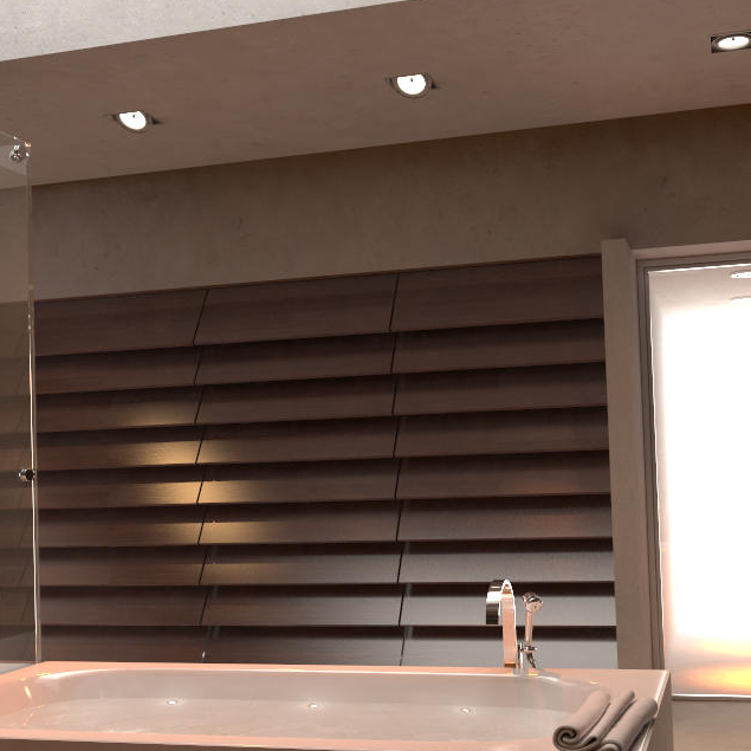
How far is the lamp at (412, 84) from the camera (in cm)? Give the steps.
Edges: (392, 88), (436, 83)
Actual size ≈ 16.3 cm
Size in the image = √((436 − 392)² + (88 − 83)²) = 44 px
Focal length ≈ 1050 px
Depth = focal length × actual size / size in the image = 1050 × 16.3 / 44 = 389.0 cm
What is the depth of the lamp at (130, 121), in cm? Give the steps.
Edges: (112, 120), (160, 121)
Actual size ≈ 19.1 cm
Size in the image = √((160 − 112)² + (121 − 120)²) = 48 px
Depth = focal length × actual size / size in the image = 1050 × 19.1 / 48 = 417.8 cm
